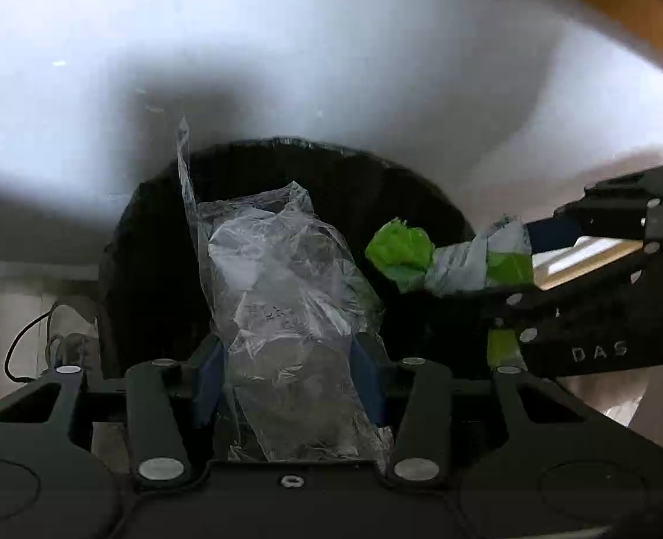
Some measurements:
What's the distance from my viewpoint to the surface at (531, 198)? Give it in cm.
42 cm.
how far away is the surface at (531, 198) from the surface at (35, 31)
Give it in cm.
45 cm.
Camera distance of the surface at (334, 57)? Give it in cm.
23 cm.
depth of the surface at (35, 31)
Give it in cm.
17 cm.
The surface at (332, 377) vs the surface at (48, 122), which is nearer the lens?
The surface at (332, 377).
